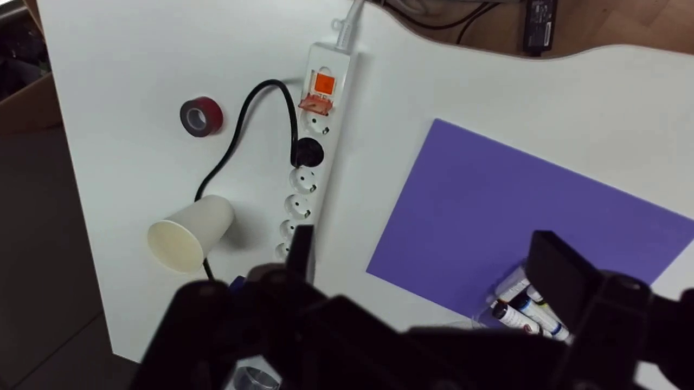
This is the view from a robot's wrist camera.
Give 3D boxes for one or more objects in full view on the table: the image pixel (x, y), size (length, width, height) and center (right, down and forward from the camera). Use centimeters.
- red tape roll: [201, 116], [4.7, 4.5, 3.0], [-19.3, -10.6, 53.6] cm

